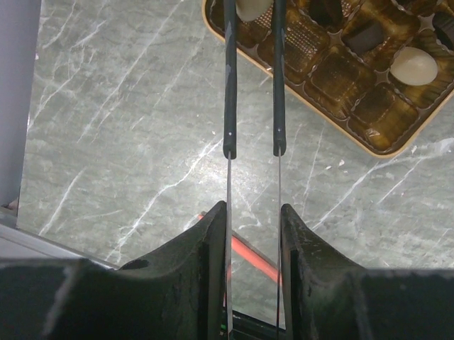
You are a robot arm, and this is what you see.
### To set a sponge in the same half of the image as the part of the golden-tan rectangular compartment box at <379, 109>, should the robot put it in the left or right half?
a: left
b: right
b

### If you covered the half of the photo that doesn't show the part of the golden-tan rectangular compartment box at <379, 109>, which half would stay visible, right or left?
a: right
b: left
a

